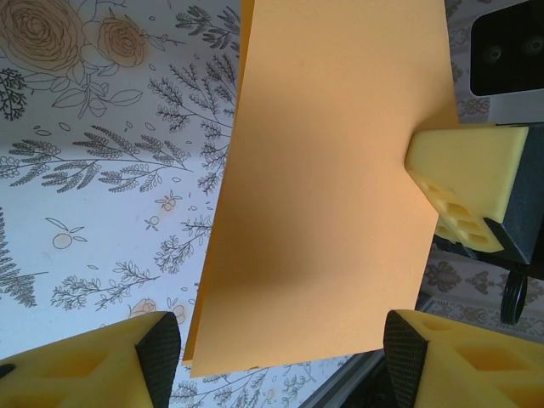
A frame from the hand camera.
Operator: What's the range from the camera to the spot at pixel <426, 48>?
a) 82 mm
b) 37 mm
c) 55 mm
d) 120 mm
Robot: d
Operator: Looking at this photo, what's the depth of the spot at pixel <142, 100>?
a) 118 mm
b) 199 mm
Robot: b
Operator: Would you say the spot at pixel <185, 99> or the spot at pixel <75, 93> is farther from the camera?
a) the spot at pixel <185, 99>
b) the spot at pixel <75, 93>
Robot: a
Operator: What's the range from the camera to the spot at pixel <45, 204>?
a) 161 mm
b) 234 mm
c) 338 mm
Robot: a
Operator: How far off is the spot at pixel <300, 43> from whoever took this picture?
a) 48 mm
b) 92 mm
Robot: b
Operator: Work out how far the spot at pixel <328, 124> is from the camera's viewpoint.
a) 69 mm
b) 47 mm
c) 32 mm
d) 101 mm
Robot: d
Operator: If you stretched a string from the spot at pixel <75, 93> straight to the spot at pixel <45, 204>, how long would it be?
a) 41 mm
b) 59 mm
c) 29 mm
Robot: b
